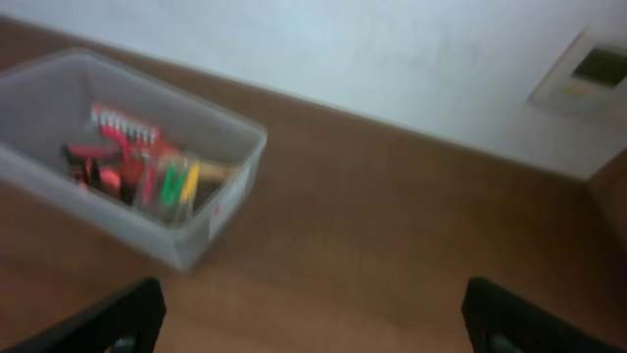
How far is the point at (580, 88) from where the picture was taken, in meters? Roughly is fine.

Roughly 0.56 m from the viewpoint.

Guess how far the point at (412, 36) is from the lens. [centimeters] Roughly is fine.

I'd say 55 cm.

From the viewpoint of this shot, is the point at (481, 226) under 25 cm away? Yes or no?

no

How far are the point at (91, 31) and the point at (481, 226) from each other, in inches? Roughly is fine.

Looks like 33 in.

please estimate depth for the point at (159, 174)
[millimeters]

It's roughly 433 mm from the lens.

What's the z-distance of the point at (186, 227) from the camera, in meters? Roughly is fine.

It's roughly 0.31 m from the lens.

